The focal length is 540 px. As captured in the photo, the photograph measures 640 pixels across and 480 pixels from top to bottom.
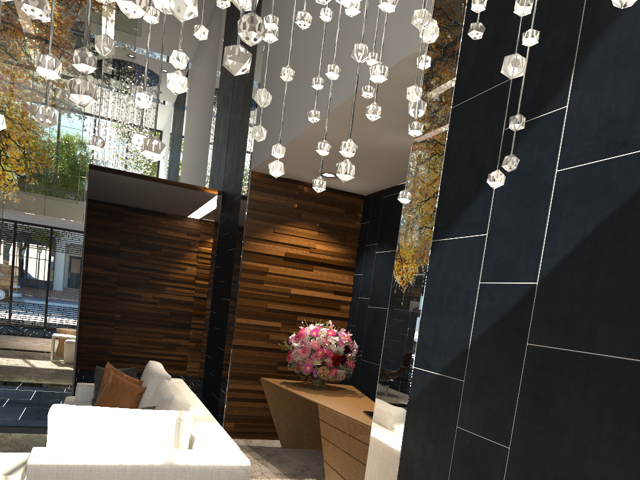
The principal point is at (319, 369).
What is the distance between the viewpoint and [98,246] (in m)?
8.93

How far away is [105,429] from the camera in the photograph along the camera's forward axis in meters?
2.70

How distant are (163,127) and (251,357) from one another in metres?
3.00

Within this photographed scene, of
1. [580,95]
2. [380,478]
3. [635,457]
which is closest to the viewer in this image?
[635,457]

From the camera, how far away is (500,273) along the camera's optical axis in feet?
6.32

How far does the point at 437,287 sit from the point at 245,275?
3576 millimetres

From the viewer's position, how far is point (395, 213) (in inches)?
207

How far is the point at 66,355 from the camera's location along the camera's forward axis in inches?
249

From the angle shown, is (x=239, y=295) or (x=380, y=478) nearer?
(x=380, y=478)

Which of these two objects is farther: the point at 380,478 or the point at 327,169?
the point at 327,169

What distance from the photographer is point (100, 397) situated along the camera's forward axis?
14.1ft

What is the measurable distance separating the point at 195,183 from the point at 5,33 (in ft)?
7.50

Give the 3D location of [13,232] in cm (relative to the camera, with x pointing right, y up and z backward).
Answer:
(-338, 151, -594)

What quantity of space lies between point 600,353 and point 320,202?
4647mm

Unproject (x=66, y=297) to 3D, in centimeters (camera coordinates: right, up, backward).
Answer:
(-293, 83, -623)

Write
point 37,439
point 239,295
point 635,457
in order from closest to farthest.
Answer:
point 635,457 → point 37,439 → point 239,295

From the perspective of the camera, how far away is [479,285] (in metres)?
2.04

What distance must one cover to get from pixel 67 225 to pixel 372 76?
227 inches

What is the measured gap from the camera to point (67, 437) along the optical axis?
2.65m

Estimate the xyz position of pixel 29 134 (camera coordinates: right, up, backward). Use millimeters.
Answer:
(-2735, 2212, -5077)

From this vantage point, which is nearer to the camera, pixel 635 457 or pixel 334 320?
pixel 635 457

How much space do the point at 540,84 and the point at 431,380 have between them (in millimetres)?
1140

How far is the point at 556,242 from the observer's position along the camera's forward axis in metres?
1.70
